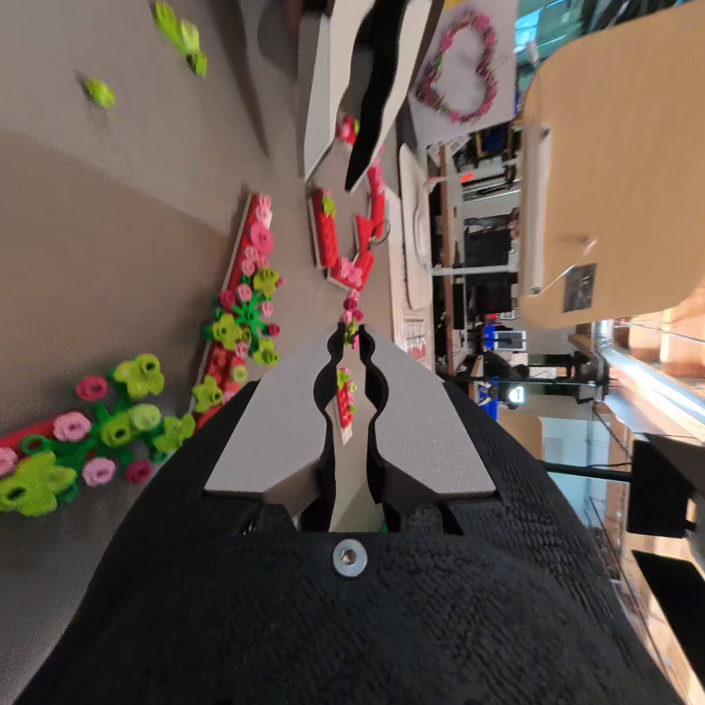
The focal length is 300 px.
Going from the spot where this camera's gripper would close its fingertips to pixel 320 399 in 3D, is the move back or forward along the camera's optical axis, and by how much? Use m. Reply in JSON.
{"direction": "back", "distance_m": 0.056}

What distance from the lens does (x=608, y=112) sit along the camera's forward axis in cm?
33.8

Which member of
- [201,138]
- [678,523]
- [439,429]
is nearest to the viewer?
[439,429]

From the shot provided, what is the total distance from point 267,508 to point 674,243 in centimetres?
58.5

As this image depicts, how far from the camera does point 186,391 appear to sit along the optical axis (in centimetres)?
12.8

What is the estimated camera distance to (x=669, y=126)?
33.8 cm

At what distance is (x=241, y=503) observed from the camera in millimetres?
62

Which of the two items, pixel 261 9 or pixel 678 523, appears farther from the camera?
pixel 678 523

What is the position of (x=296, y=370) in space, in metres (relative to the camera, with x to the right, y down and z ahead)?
(-0.019, 0.006, 0.101)

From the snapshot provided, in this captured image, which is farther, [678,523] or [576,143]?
[678,523]

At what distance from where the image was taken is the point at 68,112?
0.093 metres

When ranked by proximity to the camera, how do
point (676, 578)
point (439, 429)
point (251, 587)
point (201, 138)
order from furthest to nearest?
point (676, 578)
point (201, 138)
point (439, 429)
point (251, 587)

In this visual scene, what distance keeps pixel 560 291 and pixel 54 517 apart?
1.810 feet

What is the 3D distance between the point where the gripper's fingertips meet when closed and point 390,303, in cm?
22.0

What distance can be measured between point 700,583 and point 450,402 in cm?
66.8

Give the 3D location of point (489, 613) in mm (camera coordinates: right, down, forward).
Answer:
(20, 39, 44)

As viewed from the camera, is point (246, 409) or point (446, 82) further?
point (446, 82)

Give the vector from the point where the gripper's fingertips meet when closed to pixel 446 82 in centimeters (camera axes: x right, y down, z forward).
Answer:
(13.1, -36.2, 25.8)

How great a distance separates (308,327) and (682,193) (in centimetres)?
50.1

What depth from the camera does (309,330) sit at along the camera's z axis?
0.211 metres

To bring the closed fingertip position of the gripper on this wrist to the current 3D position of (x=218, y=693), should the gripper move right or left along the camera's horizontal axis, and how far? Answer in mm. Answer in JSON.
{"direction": "left", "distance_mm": 17}

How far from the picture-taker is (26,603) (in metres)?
0.084

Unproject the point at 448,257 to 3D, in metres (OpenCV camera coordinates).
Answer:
(0.503, -0.500, 1.551)

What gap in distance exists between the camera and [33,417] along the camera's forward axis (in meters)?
0.086

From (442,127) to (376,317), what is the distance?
0.354 meters

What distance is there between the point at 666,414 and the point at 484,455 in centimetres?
539.6

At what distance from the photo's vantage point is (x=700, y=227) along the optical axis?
38.2cm
